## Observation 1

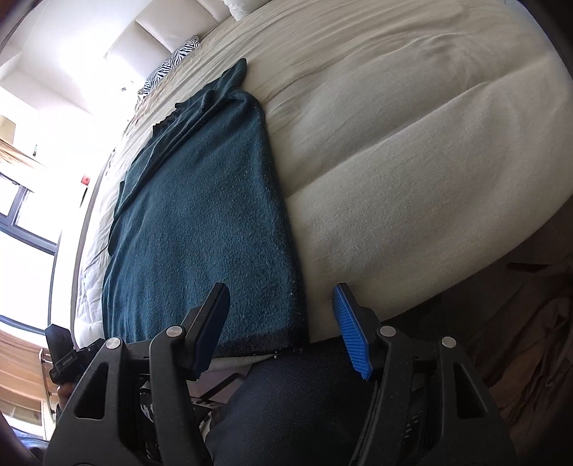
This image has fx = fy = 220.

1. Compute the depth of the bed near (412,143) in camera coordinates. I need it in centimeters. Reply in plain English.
Maybe 14.6cm.
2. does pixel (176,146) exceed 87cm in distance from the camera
no
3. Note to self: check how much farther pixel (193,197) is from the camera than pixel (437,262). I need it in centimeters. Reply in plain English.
Around 16.2cm deeper.
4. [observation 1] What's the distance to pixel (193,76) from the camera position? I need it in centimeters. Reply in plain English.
61.0cm from the camera.
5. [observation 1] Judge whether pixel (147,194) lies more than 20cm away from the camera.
yes
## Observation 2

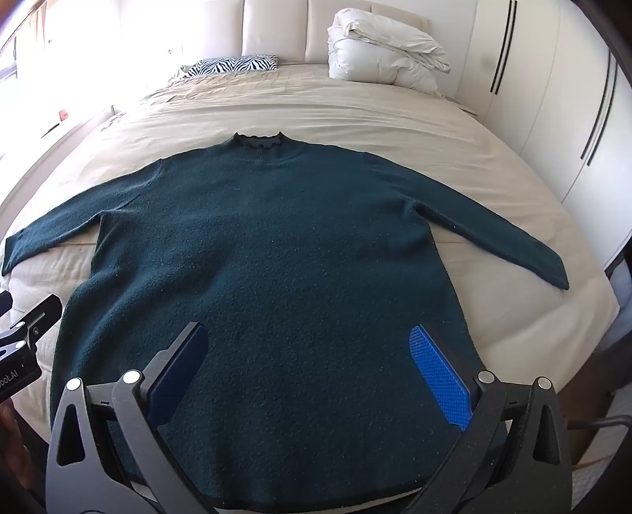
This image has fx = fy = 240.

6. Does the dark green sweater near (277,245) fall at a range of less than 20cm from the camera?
no
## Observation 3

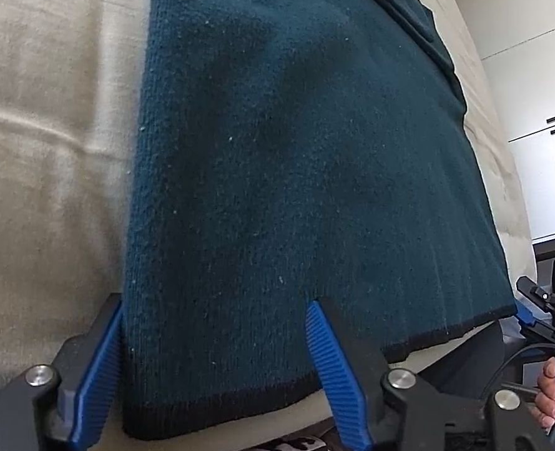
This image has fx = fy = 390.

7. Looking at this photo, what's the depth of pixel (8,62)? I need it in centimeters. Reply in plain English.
That's 8.5cm.
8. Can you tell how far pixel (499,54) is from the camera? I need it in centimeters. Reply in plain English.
Its depth is about 172.7cm.
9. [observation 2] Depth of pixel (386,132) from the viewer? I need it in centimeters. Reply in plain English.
Approximately 54.2cm.
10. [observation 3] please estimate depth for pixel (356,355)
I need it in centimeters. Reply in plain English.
8.8cm from the camera.
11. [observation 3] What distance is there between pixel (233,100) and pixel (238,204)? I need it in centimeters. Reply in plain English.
The distance is about 4.3cm.
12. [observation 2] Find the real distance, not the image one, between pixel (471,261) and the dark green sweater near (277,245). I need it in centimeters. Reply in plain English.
Roughly 26.7cm.
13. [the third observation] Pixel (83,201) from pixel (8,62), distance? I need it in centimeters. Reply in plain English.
Roughly 5.0cm in a straight line.
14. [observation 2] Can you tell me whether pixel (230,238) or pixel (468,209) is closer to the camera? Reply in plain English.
Pretty sure it's pixel (230,238).
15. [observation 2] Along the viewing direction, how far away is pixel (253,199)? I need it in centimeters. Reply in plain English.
32.6cm, roughly.
